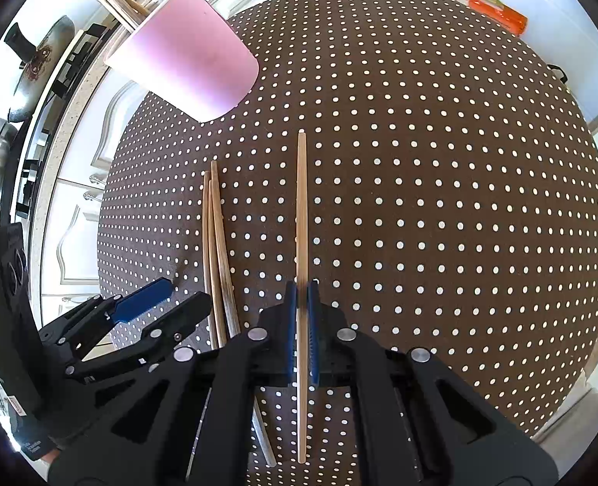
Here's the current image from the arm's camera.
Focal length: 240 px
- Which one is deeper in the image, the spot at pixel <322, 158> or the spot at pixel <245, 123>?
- the spot at pixel <245, 123>
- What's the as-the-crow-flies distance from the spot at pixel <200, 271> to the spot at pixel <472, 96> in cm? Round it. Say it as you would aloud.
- twenty-seven centimetres
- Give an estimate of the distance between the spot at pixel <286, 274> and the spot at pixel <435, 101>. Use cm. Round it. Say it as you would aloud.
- seventeen centimetres
